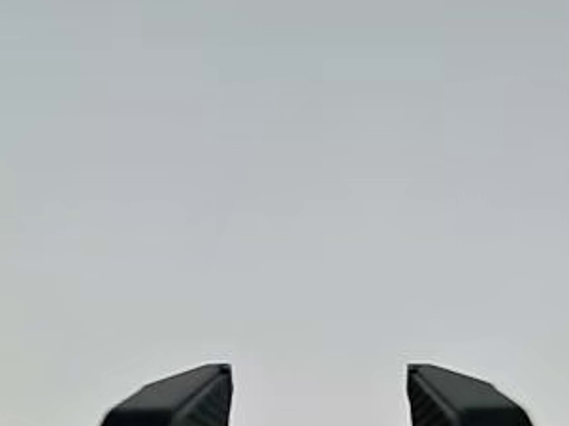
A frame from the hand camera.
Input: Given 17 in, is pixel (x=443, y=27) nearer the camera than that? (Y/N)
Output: N
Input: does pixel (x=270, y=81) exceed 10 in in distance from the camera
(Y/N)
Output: Y
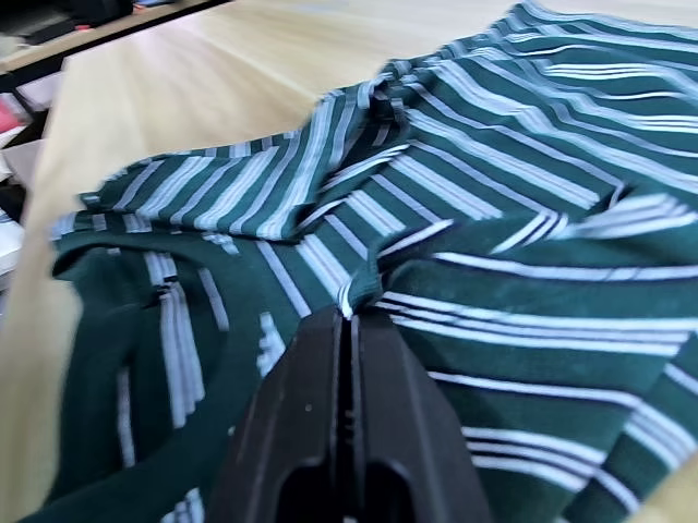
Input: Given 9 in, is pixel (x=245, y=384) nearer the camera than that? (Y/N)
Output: Y
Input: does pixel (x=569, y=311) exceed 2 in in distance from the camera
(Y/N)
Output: Y
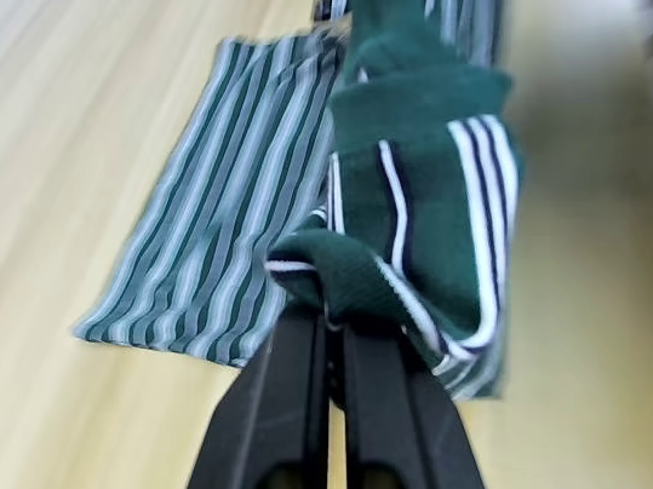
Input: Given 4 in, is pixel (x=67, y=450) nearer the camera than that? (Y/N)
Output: N
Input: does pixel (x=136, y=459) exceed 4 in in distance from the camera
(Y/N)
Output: Y
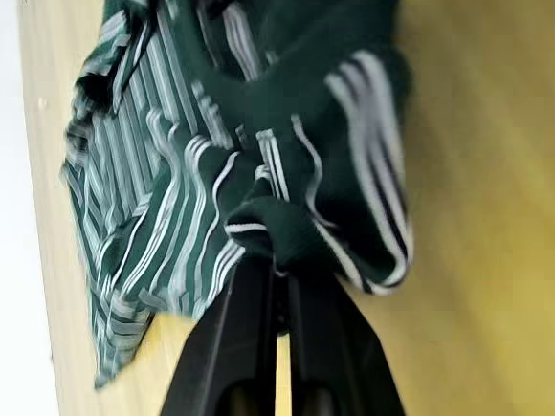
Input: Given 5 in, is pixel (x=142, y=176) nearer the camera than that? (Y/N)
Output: N
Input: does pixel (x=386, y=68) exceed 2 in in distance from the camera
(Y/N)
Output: Y
